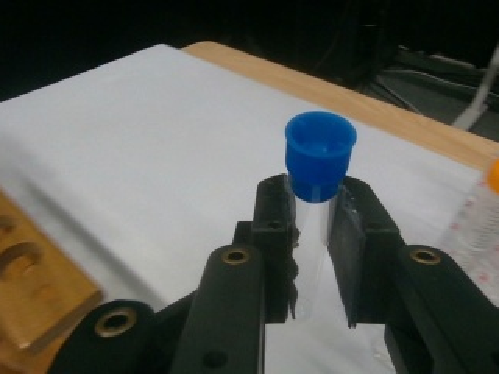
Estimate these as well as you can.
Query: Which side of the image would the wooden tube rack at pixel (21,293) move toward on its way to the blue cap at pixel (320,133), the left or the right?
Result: Right.
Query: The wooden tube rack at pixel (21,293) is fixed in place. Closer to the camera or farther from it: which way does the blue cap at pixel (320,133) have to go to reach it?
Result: Farther.
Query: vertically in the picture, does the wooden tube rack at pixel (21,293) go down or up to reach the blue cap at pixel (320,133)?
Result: Up.
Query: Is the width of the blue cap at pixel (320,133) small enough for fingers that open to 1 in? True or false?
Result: True.
